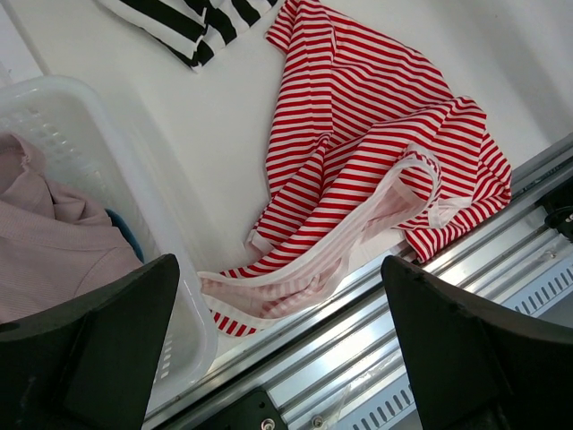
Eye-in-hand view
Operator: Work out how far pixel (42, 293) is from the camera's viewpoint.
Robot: The depth is 242 mm.
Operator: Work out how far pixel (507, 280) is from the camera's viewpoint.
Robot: The depth is 426 mm.
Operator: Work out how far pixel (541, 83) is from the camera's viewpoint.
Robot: The depth is 465 mm.
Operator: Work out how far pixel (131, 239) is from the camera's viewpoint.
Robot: The depth is 308 mm.
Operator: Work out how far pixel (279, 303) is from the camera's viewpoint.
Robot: The depth is 354 mm.
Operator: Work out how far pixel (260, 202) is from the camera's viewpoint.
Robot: The depth is 389 mm.
